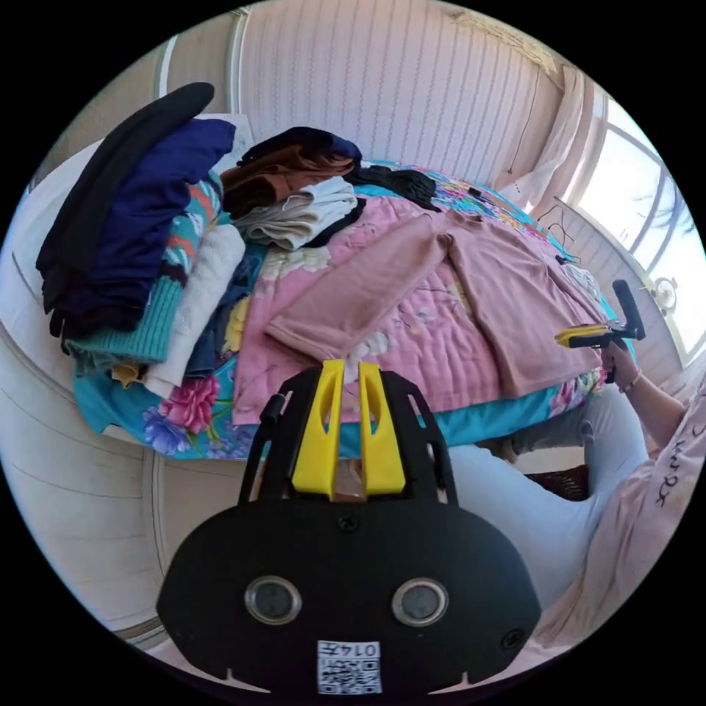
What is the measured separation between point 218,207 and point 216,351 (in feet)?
0.812

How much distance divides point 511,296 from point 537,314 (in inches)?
3.73

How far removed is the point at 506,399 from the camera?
0.321 m

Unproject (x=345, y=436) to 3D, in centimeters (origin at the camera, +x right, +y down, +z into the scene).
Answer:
(-1.4, 10.5, 27.9)

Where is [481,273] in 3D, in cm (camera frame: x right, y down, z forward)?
(32.3, -22.6, 44.7)

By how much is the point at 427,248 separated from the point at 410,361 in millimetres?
324

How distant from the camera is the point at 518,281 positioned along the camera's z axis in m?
0.466

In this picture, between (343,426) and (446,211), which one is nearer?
(343,426)

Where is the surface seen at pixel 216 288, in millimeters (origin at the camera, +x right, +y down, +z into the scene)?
(-221, -116, 275)

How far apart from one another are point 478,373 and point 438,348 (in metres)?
0.084

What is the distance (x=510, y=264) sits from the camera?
51.2 cm

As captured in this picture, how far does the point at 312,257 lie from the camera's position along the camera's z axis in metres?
0.418

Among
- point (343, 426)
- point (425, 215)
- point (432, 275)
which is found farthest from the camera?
point (425, 215)

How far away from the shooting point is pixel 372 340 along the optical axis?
0.318 m

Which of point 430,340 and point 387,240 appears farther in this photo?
point 387,240

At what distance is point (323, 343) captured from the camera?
28.5cm

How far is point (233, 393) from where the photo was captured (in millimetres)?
268

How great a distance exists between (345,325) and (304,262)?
20.0 cm

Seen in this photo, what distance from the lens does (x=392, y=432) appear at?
0.079m

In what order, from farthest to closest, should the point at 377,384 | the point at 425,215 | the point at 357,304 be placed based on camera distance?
the point at 425,215 > the point at 357,304 > the point at 377,384

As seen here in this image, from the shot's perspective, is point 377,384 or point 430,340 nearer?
point 377,384

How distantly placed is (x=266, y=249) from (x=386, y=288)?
325mm

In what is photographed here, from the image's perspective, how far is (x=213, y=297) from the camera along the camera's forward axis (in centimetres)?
27.0
